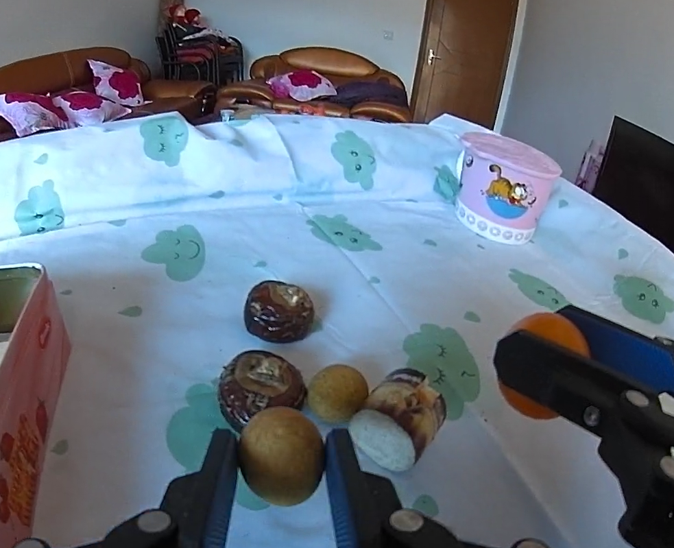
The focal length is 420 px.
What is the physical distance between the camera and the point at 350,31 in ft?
11.730

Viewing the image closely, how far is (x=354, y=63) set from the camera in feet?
11.199

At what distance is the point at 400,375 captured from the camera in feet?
0.545

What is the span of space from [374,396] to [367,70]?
12.363 ft

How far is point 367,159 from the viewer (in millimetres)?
399

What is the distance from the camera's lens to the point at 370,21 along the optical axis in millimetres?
3524

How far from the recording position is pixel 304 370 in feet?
0.650

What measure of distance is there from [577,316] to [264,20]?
431.5cm

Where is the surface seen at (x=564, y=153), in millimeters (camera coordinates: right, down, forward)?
(1739, -957, 2770)

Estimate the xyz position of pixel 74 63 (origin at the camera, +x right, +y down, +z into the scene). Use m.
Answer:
(-1.729, -1.563, 2.242)

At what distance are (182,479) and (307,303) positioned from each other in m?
0.137

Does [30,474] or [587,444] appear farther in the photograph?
[587,444]

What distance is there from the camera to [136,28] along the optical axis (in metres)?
3.079

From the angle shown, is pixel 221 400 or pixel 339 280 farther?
pixel 339 280

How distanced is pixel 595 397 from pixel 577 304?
261 millimetres

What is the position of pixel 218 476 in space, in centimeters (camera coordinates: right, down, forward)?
(-2.7, 4.7, 8.7)

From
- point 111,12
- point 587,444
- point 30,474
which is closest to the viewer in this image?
point 30,474

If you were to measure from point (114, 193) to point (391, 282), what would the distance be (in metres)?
0.225

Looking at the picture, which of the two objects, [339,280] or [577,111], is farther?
[577,111]

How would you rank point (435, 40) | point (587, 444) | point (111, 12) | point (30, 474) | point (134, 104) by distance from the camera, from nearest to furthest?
1. point (30, 474)
2. point (587, 444)
3. point (134, 104)
4. point (111, 12)
5. point (435, 40)

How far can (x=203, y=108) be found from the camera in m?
2.991

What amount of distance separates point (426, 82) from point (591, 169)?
94.28 inches

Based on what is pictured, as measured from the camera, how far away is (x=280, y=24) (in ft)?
11.720
